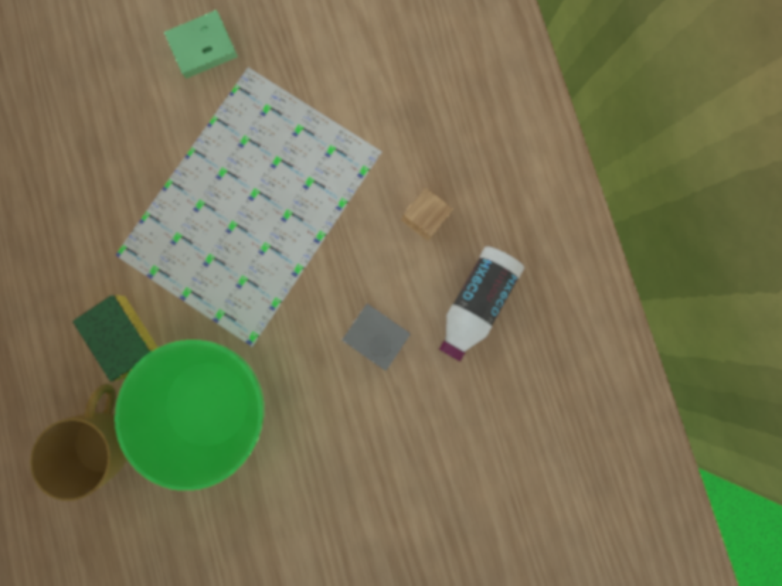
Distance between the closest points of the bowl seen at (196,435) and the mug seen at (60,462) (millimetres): 8 millimetres
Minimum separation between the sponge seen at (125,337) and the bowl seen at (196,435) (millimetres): 12 millimetres
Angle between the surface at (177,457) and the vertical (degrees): 28°
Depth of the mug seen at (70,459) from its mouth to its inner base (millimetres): 81 millimetres
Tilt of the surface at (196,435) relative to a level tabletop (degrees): 1°
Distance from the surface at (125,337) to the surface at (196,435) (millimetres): 145 millimetres
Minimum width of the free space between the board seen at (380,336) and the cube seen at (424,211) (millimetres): 108 millimetres
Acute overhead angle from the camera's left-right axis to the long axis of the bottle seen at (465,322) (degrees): 60°
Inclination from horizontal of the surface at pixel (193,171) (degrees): 0°
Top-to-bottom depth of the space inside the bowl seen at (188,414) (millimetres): 74 millimetres
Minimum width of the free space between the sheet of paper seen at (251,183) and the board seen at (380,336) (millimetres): 89 millimetres
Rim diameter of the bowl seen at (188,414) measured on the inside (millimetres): 153 millimetres
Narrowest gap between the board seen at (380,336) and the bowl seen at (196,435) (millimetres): 111 millimetres
